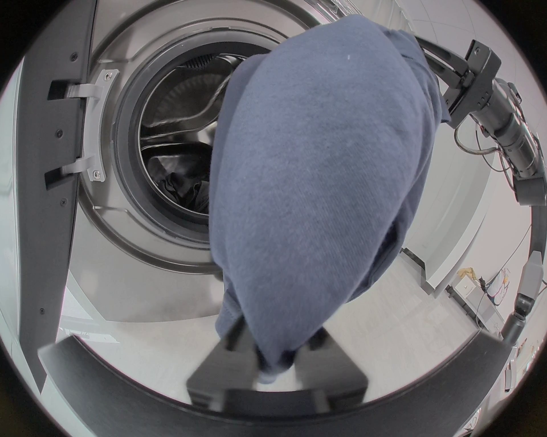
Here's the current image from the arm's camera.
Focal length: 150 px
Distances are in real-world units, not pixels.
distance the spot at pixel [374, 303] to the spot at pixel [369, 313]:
12 cm
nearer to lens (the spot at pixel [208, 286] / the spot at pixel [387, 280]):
The spot at pixel [208, 286]
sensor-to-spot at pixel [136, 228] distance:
17 cm
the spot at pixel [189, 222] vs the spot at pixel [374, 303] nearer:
The spot at pixel [189, 222]
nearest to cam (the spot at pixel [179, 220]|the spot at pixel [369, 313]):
The spot at pixel [179, 220]
